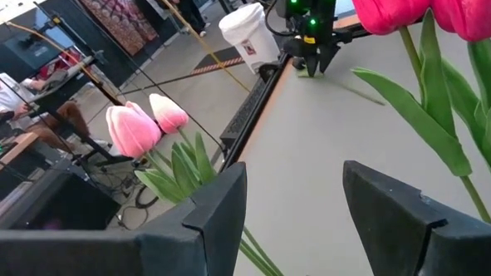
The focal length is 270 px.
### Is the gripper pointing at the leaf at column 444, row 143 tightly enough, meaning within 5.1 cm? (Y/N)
N

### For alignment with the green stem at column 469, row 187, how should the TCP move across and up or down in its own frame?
Move 0.127 m right and 0.044 m down.

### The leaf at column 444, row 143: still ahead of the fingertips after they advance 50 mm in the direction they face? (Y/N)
Y

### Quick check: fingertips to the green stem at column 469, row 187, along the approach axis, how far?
I'd say 0.061 m.

